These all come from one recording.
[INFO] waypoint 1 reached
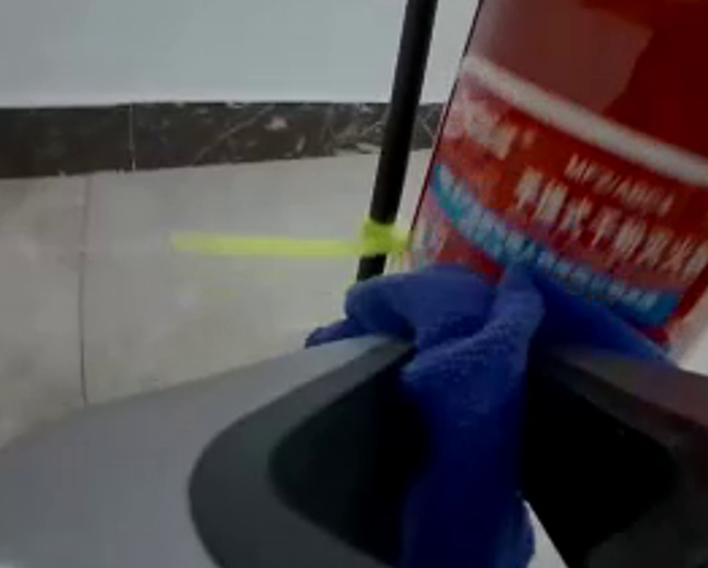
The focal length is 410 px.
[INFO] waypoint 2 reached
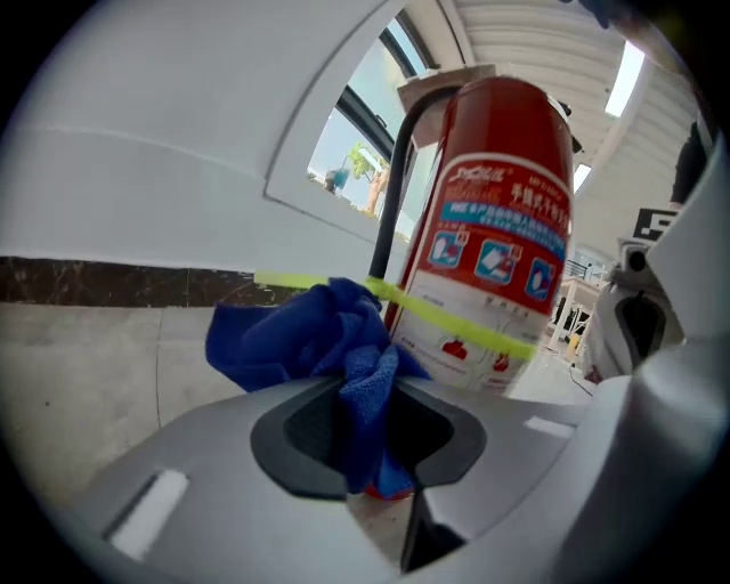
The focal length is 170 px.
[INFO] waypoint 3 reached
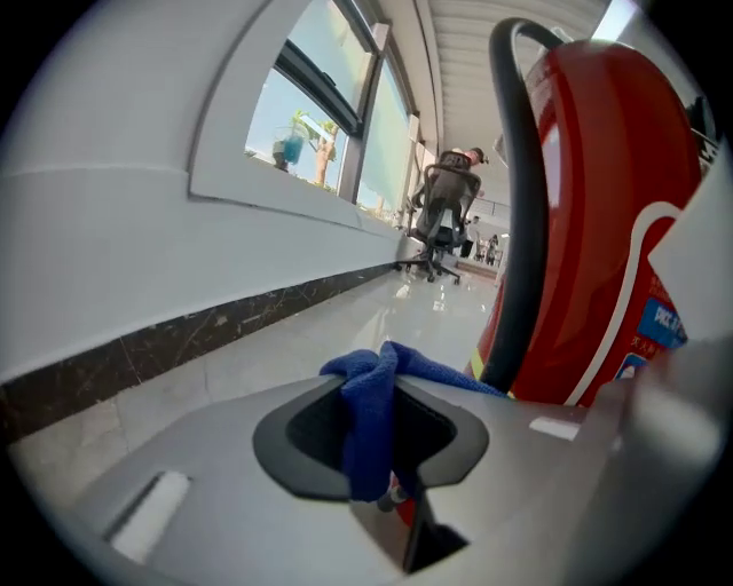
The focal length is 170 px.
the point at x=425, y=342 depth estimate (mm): 496
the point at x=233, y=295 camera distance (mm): 312
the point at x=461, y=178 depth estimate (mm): 1207
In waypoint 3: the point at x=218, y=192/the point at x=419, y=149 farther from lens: point at x=419, y=149
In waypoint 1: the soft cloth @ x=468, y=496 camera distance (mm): 96
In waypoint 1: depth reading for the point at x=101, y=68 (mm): 412
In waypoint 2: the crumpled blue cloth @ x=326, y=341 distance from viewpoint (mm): 108
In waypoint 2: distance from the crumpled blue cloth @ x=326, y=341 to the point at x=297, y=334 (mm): 20
